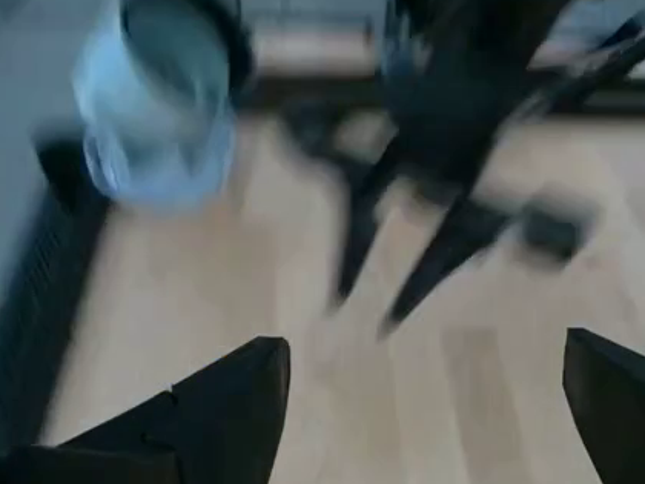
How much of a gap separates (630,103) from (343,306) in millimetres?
470

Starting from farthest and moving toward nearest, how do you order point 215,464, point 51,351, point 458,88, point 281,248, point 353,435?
point 281,248
point 51,351
point 353,435
point 458,88
point 215,464

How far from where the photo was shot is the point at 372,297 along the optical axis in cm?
43.9

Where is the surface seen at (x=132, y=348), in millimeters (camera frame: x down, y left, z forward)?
(84, 149, 410)

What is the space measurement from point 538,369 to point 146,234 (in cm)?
37.0

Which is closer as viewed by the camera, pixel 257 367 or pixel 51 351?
pixel 257 367

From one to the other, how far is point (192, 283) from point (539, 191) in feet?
1.209

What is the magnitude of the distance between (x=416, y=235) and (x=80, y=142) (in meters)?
0.337

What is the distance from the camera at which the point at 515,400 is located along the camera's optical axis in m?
0.377

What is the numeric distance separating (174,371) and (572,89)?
1.782ft

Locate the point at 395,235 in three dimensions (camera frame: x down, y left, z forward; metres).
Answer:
(-0.006, -0.072, 0.482)

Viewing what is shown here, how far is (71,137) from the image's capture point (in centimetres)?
51.4

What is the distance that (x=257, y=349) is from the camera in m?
0.093

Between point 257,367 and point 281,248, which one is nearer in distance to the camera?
point 257,367

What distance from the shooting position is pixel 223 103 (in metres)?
0.438

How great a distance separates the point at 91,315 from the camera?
1.404 ft

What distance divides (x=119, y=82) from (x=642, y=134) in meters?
0.586

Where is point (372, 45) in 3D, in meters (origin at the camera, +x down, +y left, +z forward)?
(-0.260, -0.068, 0.664)

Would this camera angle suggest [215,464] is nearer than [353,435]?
Yes

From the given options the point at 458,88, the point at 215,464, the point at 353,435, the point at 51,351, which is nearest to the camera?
the point at 215,464

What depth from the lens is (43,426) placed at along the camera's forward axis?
370 millimetres

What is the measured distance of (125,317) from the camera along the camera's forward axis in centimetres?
42.7

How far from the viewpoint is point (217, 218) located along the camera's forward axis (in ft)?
1.624
